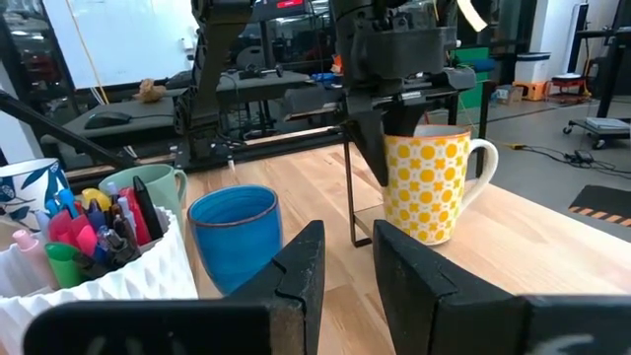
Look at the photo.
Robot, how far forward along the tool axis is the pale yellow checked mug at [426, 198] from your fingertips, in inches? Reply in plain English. The axial distance from the jaws to the pale yellow checked mug at [426, 198] is 6.5 in.
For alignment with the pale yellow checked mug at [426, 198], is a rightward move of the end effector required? Yes
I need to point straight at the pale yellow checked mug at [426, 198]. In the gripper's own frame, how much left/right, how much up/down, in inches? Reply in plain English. In the gripper frame, pointing the fingers straight at the pale yellow checked mug at [426, 198] calls for a shift of 3.2 in to the right and 2.4 in down.
